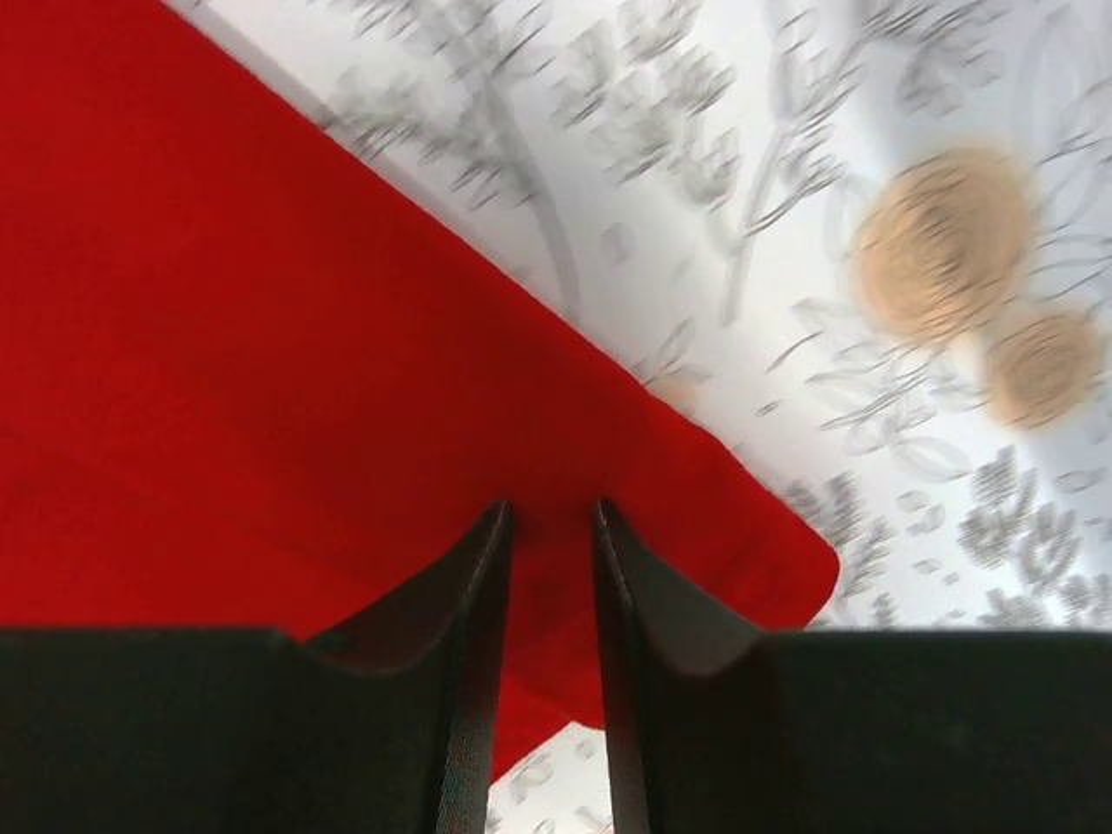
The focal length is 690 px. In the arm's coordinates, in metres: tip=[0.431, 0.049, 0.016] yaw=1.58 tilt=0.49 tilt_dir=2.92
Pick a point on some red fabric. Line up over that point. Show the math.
Red fabric: at (271, 386)
Going straight down, the gripper lands at: (550, 512)
Error right in the picture ~ -0.054 m
Error up in the picture ~ 0.031 m
Picture right, in the arm's axes = (cos(yaw), sin(yaw)) = (cos(1.58), sin(1.58)) = (-0.009, 1.000)
Picture up, in the arm's axes = (-sin(yaw), cos(yaw)) = (-1.000, -0.009)
Move = error right * picture right + error up * picture up = -0.054 * (-0.009, 1.000) + 0.031 * (-1.000, -0.009) = (-0.031, -0.054) m
Goal = tip + move = (0.431, 0.049) + (-0.031, -0.054) = (0.400, -0.005) m
Distance to move = sqrt((-0.031)**2 + (-0.054)**2) = 0.062 m
Lined up already (within 0.02 m)? 0.062 >= 0.02, so no
